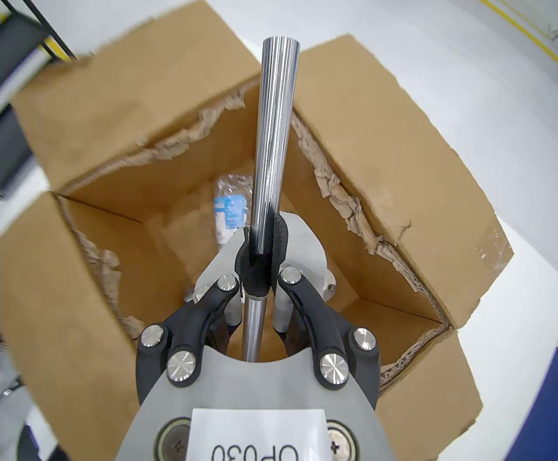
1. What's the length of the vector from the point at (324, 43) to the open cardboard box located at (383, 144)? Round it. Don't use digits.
thirteen centimetres
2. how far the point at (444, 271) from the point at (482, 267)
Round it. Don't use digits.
five centimetres
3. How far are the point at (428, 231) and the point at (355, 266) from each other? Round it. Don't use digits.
ten centimetres
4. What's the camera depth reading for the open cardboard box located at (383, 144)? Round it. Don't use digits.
twenty centimetres
